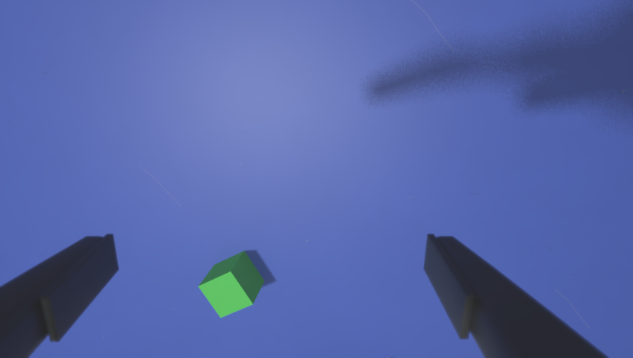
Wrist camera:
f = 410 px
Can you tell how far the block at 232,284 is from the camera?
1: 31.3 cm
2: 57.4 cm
1
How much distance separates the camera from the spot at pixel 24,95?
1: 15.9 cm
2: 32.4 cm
2
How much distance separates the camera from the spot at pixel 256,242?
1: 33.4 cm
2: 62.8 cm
1
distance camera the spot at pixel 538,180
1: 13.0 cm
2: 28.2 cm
2
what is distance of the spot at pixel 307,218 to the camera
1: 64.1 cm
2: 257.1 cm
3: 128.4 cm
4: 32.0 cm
4
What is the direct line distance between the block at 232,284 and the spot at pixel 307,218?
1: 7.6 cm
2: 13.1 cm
1
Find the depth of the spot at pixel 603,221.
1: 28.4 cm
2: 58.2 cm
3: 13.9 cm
1
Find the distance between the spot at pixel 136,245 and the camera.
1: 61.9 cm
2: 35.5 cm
2
